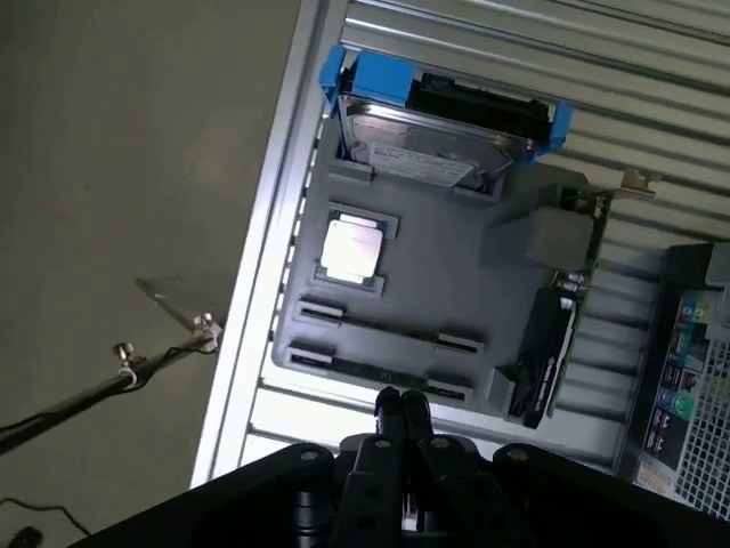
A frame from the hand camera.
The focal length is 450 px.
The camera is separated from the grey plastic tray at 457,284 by 35.6 cm.
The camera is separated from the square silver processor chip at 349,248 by 34.3 cm.
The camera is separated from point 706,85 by 36.1 cm.
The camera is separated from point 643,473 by 34.5 cm.
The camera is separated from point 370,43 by 36.3 cm.
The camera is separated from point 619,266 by 36.5 cm.
